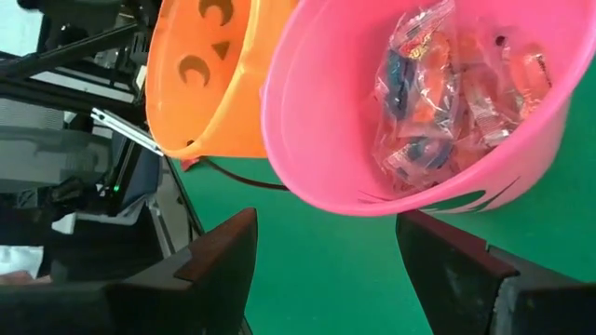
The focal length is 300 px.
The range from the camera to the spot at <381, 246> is 0.250 metres.
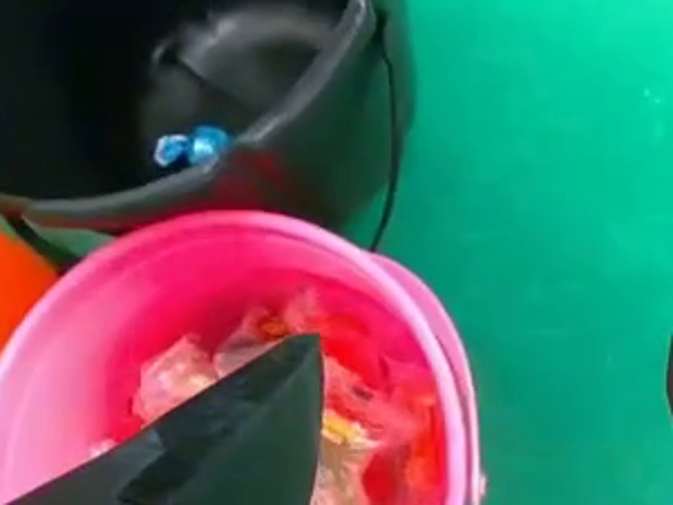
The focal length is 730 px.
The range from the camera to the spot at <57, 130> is 0.321 metres.
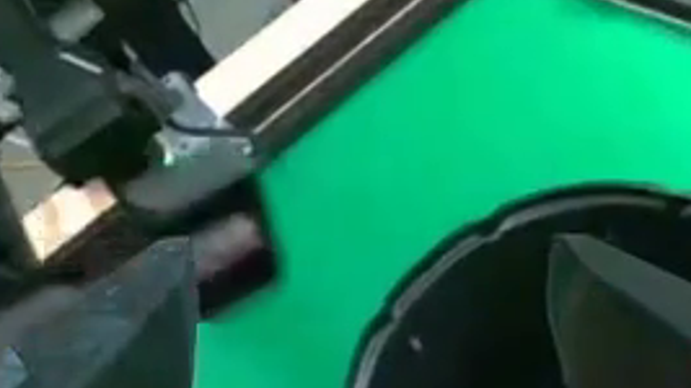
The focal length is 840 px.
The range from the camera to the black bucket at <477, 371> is 0.398 metres.
